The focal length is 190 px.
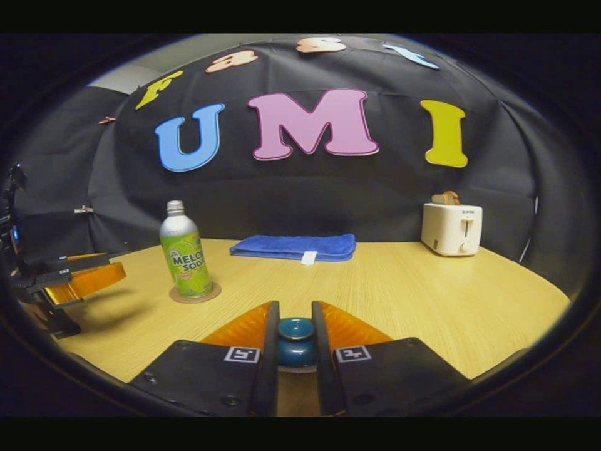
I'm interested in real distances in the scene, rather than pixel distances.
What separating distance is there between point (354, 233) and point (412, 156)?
35.6 cm

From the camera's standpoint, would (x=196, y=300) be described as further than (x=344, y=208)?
No

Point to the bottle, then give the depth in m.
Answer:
(185, 257), 0.239 m

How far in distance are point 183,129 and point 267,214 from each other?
504mm

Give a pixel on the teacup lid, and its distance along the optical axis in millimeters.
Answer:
[296,344], 90 millimeters

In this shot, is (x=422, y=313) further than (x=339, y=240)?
No

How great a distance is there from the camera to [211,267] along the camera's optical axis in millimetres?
397

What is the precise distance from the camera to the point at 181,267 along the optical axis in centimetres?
23.7

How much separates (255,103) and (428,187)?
2.058 ft

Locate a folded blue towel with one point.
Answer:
(293, 247)

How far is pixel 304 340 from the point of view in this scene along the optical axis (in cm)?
9.2

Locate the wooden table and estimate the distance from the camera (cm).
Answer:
(424, 300), 22.0 cm

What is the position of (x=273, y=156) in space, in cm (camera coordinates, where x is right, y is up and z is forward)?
(-7.8, 23.7, 53.5)

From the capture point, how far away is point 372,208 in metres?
0.56

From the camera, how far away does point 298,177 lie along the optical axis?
0.55 meters

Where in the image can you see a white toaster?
(451,219)

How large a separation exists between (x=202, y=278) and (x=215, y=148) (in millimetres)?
487

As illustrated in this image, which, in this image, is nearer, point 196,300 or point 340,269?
point 196,300

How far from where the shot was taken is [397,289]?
275mm

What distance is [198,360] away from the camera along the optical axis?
47mm

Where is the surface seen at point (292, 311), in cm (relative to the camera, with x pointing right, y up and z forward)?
(-1.0, -13.3, 23.7)

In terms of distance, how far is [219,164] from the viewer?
21.93 inches
